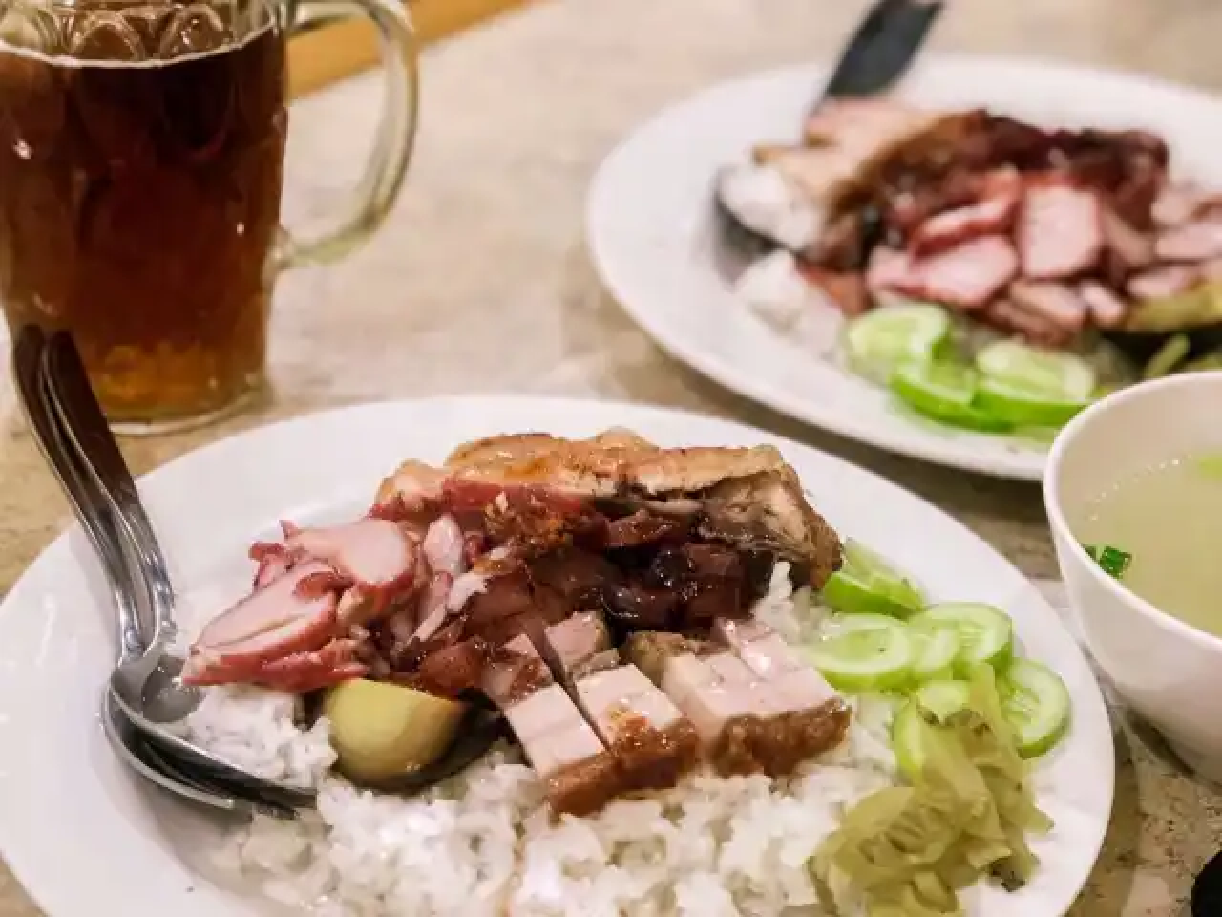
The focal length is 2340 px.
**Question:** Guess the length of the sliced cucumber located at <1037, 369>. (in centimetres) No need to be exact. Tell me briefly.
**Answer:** Best guess, 4 centimetres.

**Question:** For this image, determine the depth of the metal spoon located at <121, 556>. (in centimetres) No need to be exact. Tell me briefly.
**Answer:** Maybe 59 centimetres.

